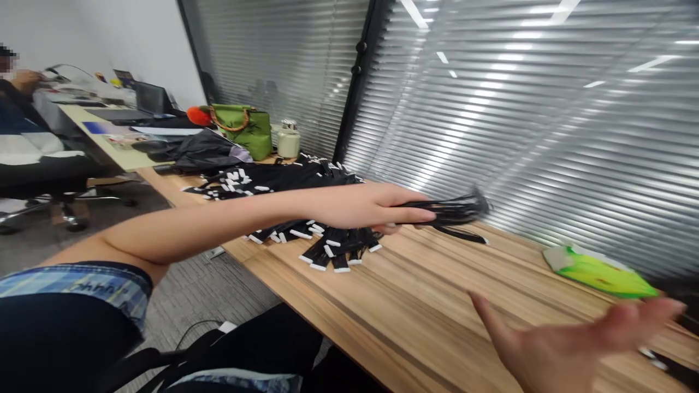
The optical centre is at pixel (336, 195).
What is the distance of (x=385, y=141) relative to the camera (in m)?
3.491

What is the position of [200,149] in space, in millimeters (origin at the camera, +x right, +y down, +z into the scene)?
(-422, -190, 534)

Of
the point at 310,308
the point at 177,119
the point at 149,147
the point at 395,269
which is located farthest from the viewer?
the point at 177,119

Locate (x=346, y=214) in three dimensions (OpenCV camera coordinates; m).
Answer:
(0.009, 0.023, 0.151)

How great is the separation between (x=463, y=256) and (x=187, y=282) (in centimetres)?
123.2

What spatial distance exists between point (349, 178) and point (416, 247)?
1.107 ft

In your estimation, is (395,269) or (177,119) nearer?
(395,269)

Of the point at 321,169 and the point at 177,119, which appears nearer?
the point at 321,169

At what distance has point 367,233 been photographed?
434 mm

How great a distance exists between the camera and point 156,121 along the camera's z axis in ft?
3.019

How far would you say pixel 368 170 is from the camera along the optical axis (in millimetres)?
3019

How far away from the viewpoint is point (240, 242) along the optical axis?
36.6 centimetres

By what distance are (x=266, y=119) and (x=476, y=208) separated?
720 millimetres

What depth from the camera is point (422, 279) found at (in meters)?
0.353

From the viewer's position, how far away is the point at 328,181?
1.728 feet

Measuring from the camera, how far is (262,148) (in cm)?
70.5

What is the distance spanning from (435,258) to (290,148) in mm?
760

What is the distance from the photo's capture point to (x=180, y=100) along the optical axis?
4.100 feet

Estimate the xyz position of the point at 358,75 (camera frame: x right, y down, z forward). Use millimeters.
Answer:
(74, -516, 557)

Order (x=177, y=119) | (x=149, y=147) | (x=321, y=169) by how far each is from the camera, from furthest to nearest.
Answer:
1. (x=177, y=119)
2. (x=149, y=147)
3. (x=321, y=169)

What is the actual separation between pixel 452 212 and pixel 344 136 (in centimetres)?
64.3

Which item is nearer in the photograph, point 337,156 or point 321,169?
point 321,169

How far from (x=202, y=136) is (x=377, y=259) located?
2.272 ft
